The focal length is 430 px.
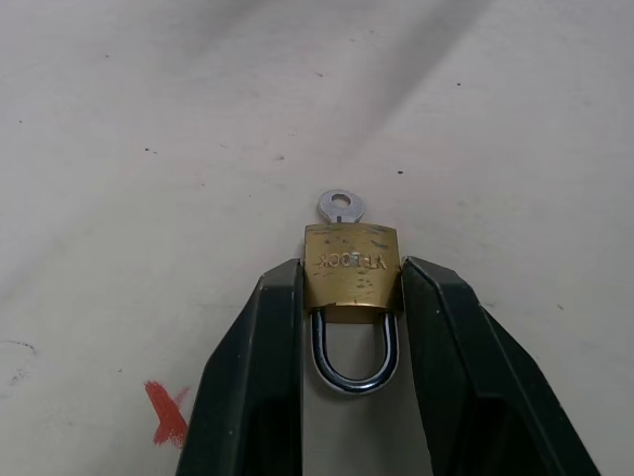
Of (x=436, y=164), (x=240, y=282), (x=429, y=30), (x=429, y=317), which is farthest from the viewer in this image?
(x=429, y=30)

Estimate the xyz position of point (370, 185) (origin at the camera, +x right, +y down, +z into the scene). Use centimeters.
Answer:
(1.5, -1.5, 12.1)

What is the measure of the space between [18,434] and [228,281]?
0.173ft

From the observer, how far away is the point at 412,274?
0.088 meters

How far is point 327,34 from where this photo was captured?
0.158 metres

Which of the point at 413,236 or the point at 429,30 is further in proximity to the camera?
the point at 429,30

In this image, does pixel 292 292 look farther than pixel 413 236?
No

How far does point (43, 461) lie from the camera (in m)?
0.083

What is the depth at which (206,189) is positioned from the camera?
4.66 inches

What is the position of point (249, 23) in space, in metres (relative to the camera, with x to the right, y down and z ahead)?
(-0.025, -0.081, 0.161)

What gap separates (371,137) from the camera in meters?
0.131

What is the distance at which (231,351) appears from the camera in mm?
67

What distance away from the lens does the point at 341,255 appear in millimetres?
95

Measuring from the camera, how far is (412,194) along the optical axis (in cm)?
11.9

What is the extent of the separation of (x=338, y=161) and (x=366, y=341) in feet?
0.183

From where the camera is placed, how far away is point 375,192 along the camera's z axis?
12.0 cm

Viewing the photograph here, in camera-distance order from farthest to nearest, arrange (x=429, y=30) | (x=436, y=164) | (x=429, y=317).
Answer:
(x=429, y=30)
(x=436, y=164)
(x=429, y=317)

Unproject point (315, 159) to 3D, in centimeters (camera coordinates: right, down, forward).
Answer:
(0.0, -2.3, 12.5)

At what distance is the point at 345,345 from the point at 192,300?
0.124 ft

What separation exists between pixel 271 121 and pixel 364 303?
0.070m

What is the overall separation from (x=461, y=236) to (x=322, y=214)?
0.037 m

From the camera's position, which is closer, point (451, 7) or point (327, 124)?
point (327, 124)

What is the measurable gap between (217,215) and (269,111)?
0.042 meters
